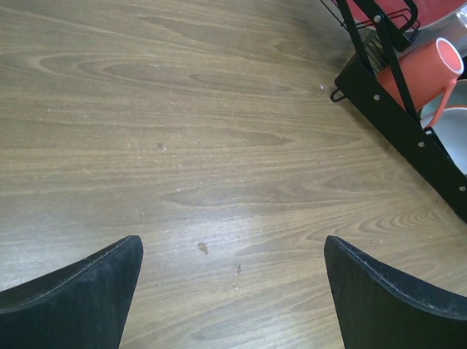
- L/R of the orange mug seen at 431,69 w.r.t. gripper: Right
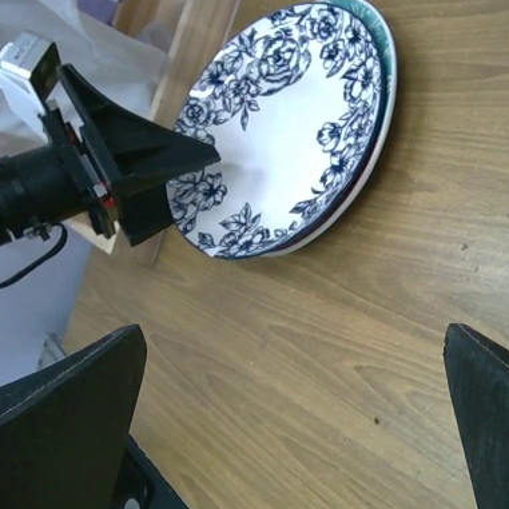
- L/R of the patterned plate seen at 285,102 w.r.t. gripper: Left
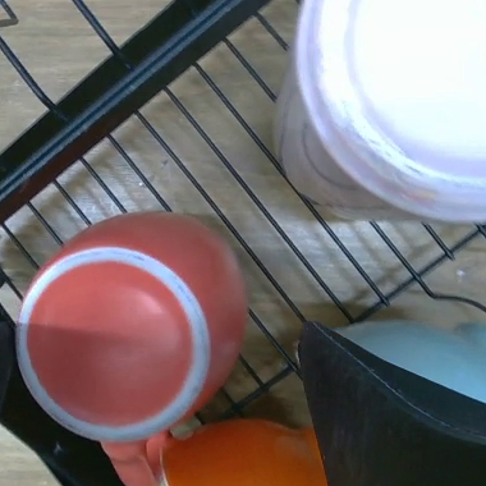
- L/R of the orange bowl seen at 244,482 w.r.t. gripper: Right
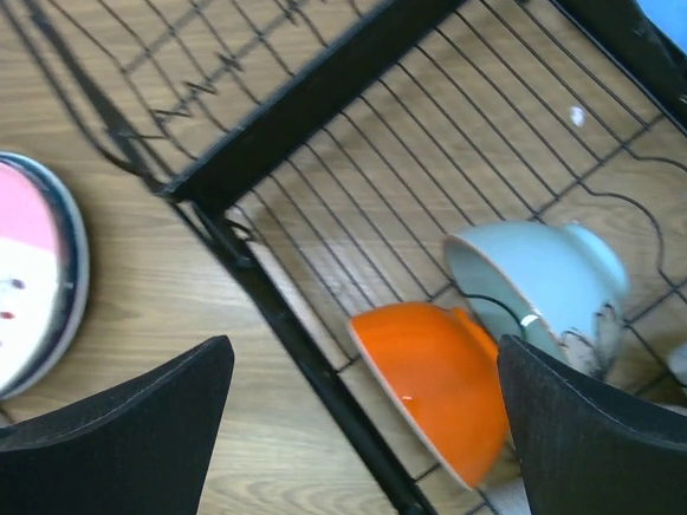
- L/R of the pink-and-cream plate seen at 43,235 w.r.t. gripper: Left
